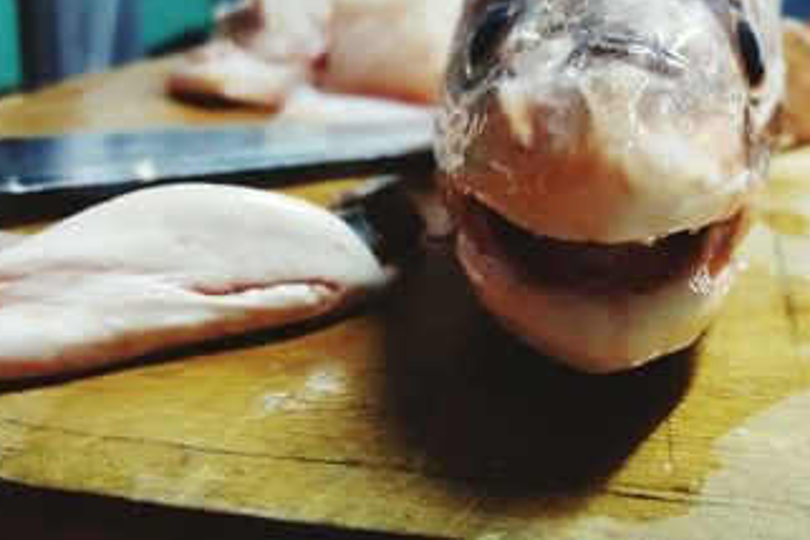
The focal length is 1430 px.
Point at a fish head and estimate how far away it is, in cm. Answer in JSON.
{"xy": [611, 94], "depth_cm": 32.6}
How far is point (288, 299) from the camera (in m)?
0.397
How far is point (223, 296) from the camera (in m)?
0.389
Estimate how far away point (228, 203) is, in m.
0.398
